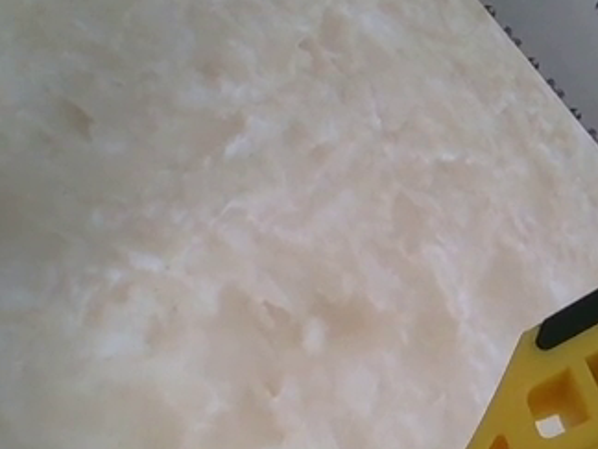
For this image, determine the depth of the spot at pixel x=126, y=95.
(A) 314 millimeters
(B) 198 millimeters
A

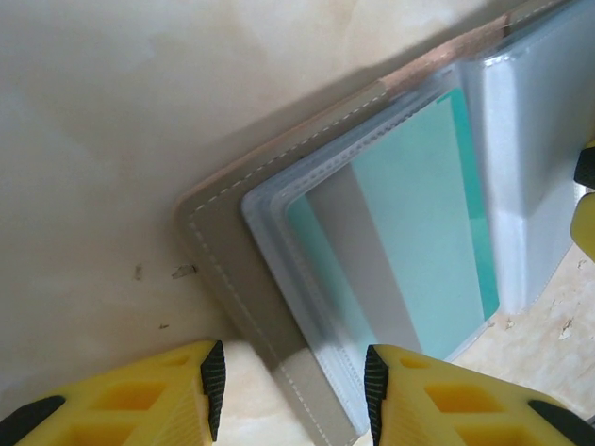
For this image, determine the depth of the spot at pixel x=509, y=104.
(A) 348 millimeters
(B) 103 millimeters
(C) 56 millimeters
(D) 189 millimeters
B

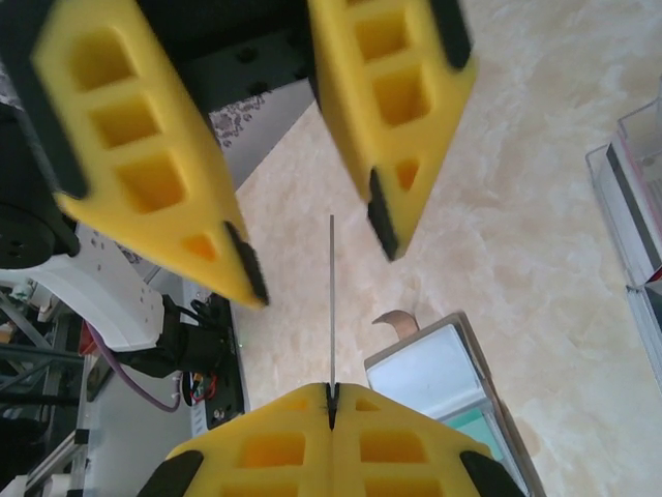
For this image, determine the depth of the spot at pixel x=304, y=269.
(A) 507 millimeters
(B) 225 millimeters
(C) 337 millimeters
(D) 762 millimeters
A

